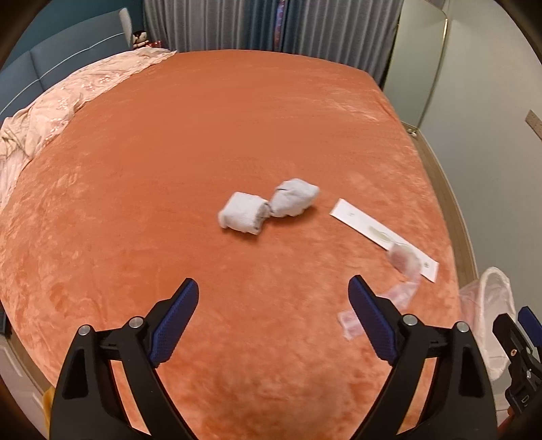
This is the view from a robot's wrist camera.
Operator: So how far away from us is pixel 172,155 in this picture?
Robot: about 39.0cm
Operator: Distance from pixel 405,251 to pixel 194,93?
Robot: about 73.7cm
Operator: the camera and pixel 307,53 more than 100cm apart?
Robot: yes
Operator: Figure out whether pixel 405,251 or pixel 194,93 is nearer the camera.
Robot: pixel 405,251
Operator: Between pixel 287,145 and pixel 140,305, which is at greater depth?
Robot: pixel 287,145
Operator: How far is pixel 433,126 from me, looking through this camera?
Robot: about 129.6cm
